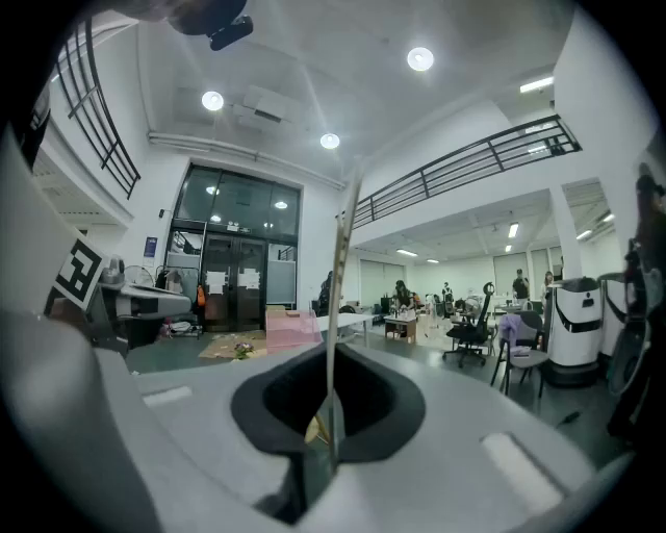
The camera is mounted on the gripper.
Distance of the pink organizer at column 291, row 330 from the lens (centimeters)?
~70.8 cm

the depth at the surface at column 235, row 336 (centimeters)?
~312.5 cm

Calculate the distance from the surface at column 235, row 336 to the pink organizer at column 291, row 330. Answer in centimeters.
~350.0 cm

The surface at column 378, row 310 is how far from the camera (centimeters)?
~582.6 cm

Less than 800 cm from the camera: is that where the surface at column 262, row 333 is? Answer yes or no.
Yes

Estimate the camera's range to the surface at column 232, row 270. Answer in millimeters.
~3660 mm

